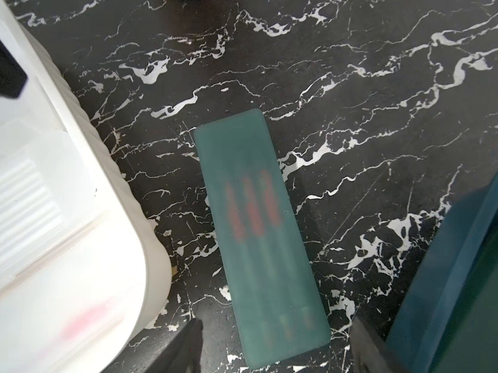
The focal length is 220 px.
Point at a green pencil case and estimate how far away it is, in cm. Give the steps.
Pixel: (280, 315)
Edge pixels: (220, 249), (297, 225)
Size in pixels = sqrt((297 - 220)**2 + (249 - 225)**2) = 81 px
Real size ~ 6.5 cm
Distance from the camera = focal length * real size / size in pixels = 220 * 6.5 / 81 = 17.7 cm
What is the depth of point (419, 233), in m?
0.201
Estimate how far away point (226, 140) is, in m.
0.198
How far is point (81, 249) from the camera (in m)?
0.190
